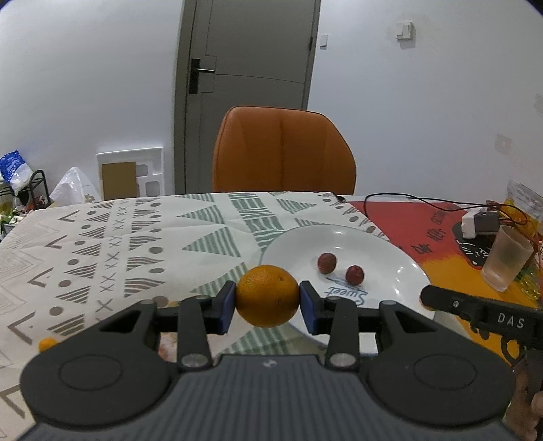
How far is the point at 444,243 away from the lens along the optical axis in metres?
0.421

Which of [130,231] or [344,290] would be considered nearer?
[344,290]

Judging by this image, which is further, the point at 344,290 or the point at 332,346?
the point at 344,290

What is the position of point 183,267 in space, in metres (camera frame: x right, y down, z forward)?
(-0.100, 0.048, 0.282)

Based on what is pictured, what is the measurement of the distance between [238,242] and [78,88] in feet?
5.121

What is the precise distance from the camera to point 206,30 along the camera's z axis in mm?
1122

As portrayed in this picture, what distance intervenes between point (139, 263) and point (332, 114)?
1.351m

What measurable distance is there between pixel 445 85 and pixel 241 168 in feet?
2.496

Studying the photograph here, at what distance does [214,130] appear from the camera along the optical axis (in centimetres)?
147.4

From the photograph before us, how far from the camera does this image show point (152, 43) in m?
1.060

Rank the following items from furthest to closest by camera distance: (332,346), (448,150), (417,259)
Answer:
1. (448,150)
2. (417,259)
3. (332,346)

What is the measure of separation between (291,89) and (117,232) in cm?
151.1

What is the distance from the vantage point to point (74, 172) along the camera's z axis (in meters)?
1.144

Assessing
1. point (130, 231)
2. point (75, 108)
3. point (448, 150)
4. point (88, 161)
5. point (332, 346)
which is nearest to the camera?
point (332, 346)

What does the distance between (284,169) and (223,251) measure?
49.9 centimetres

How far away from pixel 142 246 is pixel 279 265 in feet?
0.600

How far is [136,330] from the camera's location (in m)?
0.069

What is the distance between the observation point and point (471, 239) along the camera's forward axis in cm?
44.8

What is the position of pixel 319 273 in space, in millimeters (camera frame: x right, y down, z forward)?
(60, 57, 299)

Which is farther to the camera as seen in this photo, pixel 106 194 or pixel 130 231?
pixel 106 194

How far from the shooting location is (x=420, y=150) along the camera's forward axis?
0.797m

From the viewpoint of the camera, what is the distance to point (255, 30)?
1.202 metres

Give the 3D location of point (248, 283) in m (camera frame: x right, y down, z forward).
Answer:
(-0.011, 0.029, 0.127)
